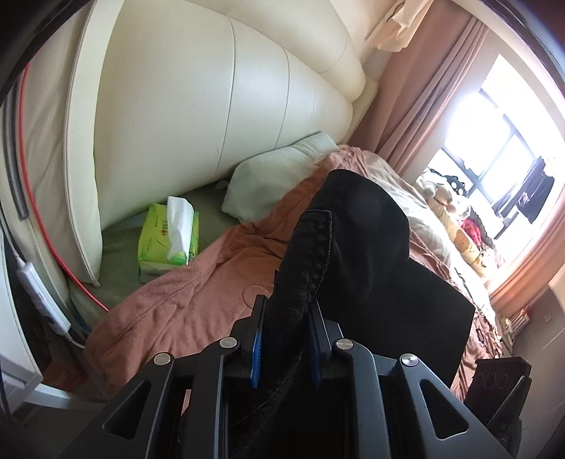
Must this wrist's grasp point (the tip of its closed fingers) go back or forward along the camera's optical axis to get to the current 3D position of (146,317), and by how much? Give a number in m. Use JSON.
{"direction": "forward", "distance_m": 0.080}

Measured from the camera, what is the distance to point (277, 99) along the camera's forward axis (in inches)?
16.50

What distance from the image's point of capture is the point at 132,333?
18.9 centimetres

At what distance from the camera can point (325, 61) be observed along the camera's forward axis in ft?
1.76

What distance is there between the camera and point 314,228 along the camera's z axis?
123mm

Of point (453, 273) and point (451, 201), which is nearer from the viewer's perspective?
point (453, 273)

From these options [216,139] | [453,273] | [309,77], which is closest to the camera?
[216,139]

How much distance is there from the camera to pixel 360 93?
111.0cm

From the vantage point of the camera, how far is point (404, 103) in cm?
110.8

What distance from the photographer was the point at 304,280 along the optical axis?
108 millimetres

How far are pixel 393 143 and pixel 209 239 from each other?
145.3 cm

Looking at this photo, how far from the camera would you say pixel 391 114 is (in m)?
1.20

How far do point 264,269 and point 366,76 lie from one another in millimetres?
1467

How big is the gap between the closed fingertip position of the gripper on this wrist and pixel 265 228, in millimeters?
316

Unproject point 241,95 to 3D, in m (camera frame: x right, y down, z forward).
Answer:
(-0.076, -0.269, 0.320)

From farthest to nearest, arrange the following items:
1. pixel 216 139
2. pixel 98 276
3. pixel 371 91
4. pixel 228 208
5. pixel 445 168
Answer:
pixel 445 168
pixel 371 91
pixel 228 208
pixel 216 139
pixel 98 276

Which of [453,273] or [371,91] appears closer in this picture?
[453,273]

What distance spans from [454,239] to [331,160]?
5.385ft

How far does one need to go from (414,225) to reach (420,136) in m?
0.79

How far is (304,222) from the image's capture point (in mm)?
125

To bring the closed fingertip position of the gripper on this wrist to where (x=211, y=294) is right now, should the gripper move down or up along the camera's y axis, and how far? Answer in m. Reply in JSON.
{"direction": "down", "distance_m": 0.040}

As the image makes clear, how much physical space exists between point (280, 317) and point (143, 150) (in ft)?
0.89

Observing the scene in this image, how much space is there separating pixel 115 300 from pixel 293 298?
266 millimetres

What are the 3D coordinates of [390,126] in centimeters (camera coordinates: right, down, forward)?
(76.0, -84.0, 124.3)

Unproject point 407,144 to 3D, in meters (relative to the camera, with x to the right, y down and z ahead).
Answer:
(0.880, -0.709, 1.244)

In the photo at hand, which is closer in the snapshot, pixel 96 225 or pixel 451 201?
pixel 96 225

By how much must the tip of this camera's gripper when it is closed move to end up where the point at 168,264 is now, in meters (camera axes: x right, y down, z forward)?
(-0.152, -0.009, 0.128)
